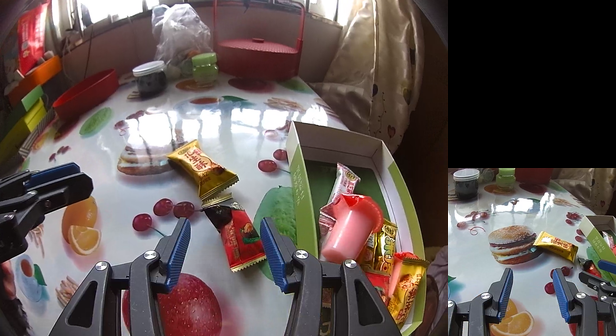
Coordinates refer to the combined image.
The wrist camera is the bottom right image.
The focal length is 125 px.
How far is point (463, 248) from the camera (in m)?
0.183
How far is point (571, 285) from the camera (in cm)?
9.2
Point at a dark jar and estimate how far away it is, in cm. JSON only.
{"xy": [465, 184], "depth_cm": 25.5}
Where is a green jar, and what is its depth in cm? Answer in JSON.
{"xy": [505, 177], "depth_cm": 31.7}
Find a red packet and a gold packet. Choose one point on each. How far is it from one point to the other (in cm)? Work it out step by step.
Red packet: pixel (590, 267), depth ≈ 19.7 cm
Gold packet: pixel (556, 249), depth ≈ 21.3 cm
Difference in the image plane ≈ 6.8 cm
Depth difference = 21.3 − 19.7 = 1.6 cm
Total distance = √(difference in the image plane² + depth difference²) = √(6.8² + 1.6²) = 7.0 cm
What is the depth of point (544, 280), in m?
0.182
